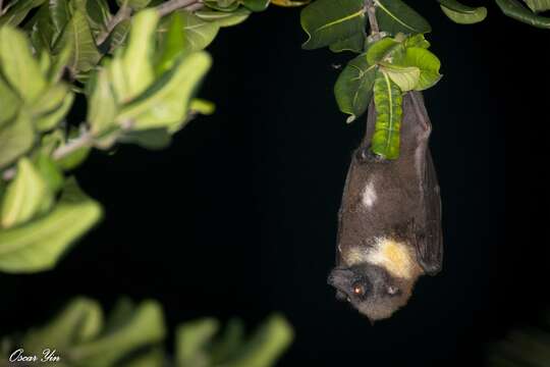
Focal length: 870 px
I'd like the real length of the fruit bat at (389, 218), please.
In the real world, the longest dimension of the fruit bat at (389, 218) is about 24.0 cm.
Please work out how wide the fruit bat at (389, 218) is.
The fruit bat at (389, 218) measures 10.5 cm across.
